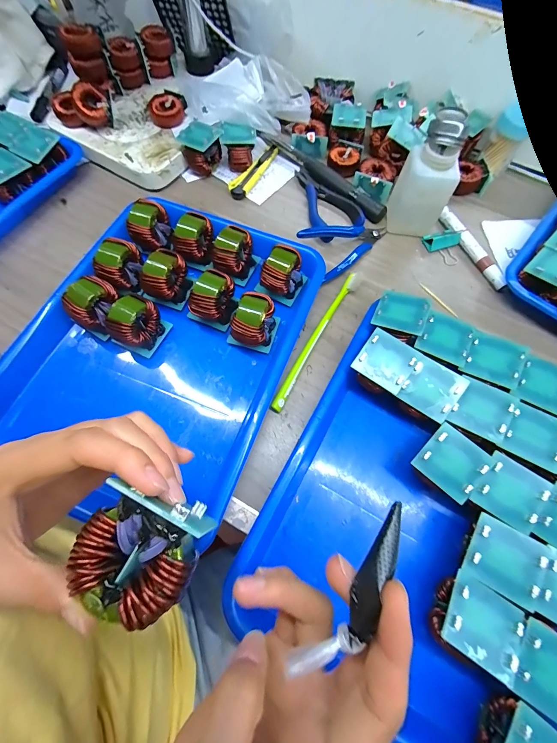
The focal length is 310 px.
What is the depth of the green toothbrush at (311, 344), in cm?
33.1
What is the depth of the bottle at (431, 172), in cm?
35.0
